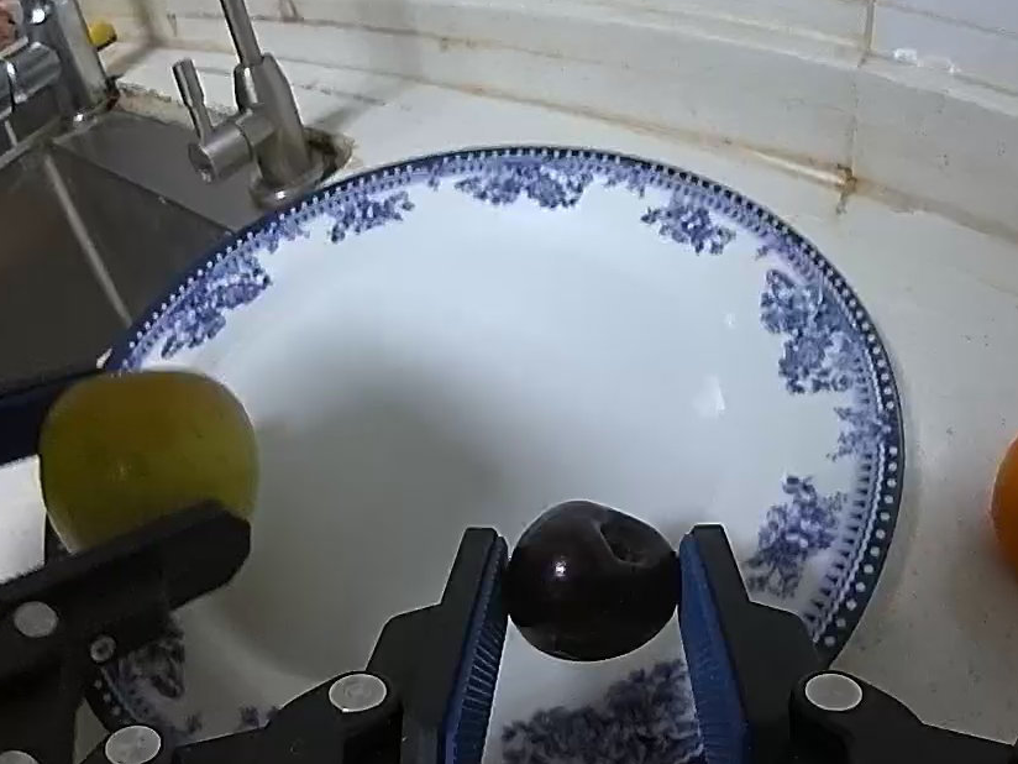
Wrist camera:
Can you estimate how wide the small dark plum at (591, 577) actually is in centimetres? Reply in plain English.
Around 2.6cm, I'd say.

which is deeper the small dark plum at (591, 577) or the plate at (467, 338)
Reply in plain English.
The plate is the farther one.

